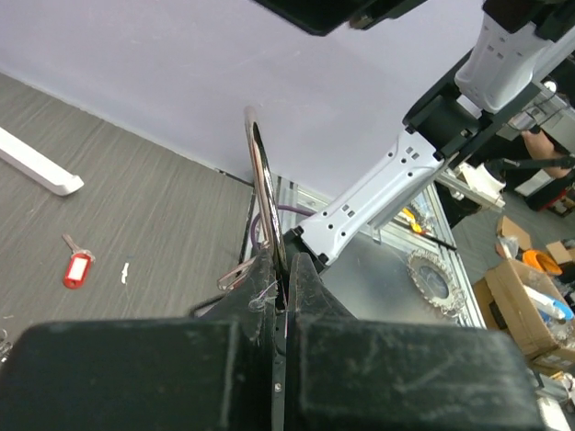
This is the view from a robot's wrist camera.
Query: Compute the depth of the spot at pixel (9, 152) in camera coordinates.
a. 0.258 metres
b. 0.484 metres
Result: b. 0.484 metres
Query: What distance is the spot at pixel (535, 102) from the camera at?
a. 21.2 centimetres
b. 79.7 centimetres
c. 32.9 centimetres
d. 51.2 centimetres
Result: b. 79.7 centimetres
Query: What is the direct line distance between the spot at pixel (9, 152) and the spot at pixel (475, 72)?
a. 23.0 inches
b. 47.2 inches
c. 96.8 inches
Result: a. 23.0 inches
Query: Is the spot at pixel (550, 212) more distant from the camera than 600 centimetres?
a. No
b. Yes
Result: a. No
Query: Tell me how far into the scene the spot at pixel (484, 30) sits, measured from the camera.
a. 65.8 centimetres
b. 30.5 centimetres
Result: b. 30.5 centimetres
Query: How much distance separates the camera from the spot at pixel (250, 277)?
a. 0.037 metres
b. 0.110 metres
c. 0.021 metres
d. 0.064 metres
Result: b. 0.110 metres
